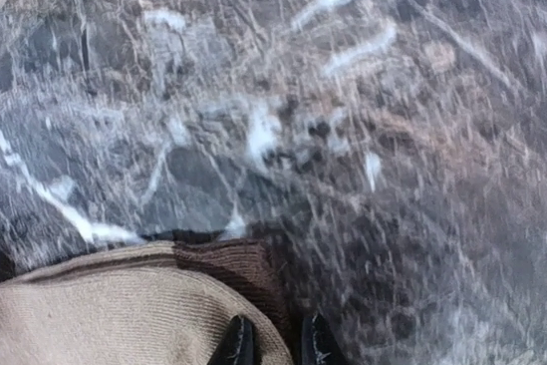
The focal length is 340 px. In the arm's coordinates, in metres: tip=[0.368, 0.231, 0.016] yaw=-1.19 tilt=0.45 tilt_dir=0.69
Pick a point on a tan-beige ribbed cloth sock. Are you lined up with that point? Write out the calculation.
Tan-beige ribbed cloth sock: pixel (117, 329)
Going straight down, the gripper lands at: (277, 340)
Gap right in the picture ≈ -0.052 m
Gap up in the picture ≈ 0.002 m
Picture right, in the arm's axes = (cos(yaw), sin(yaw)) = (cos(-1.19), sin(-1.19)) = (0.372, -0.928)
Picture up, in the arm's axes = (-sin(yaw), cos(yaw)) = (0.928, 0.372)
Move = gap right × picture right + gap up × picture up = -0.052 × (0.372, -0.928) + 0.002 × (0.928, 0.372) = (-0.017, 0.049) m
Target = tip + move = (0.368, 0.231) + (-0.017, 0.049) = (0.351, 0.280) m
Distance to move = √((-0.017)² + 0.049²) = 0.052 m
Lined up (within 0.02 m)? 0.052 ≥ 0.02, so no
